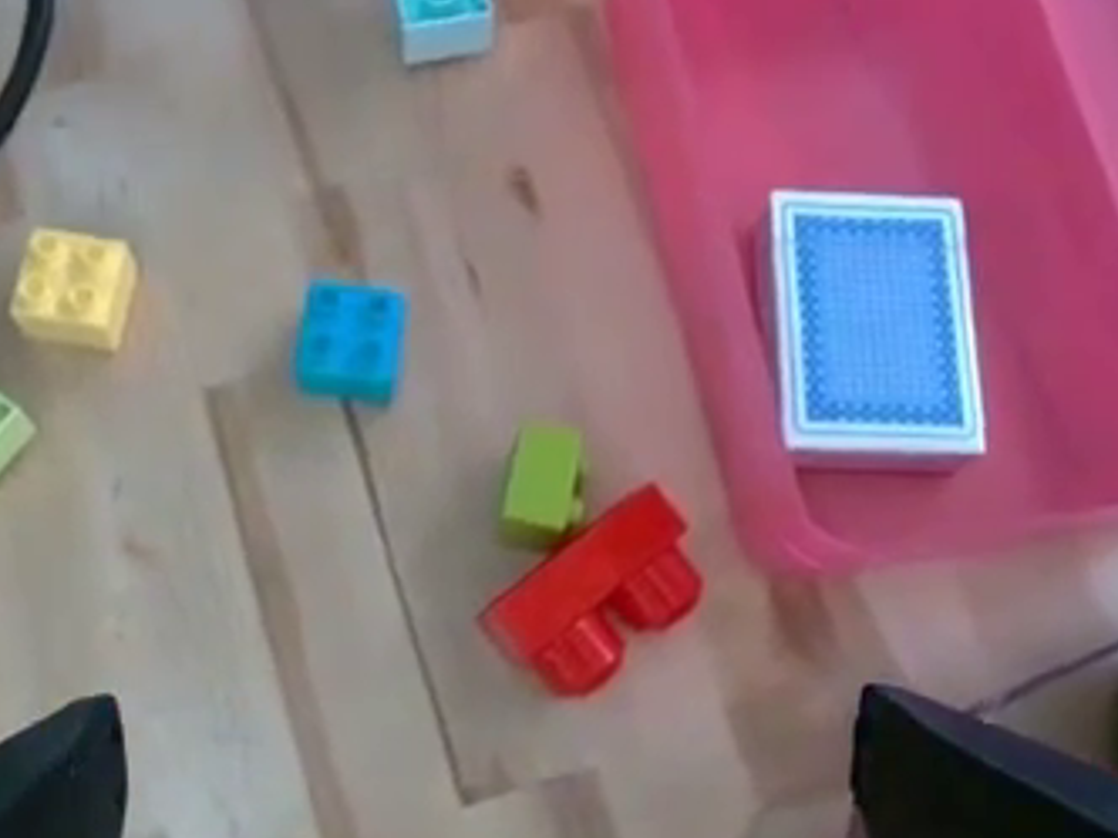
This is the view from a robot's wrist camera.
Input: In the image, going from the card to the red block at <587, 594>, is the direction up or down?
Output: down
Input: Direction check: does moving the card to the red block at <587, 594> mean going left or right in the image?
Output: left
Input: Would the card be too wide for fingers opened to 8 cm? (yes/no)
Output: no
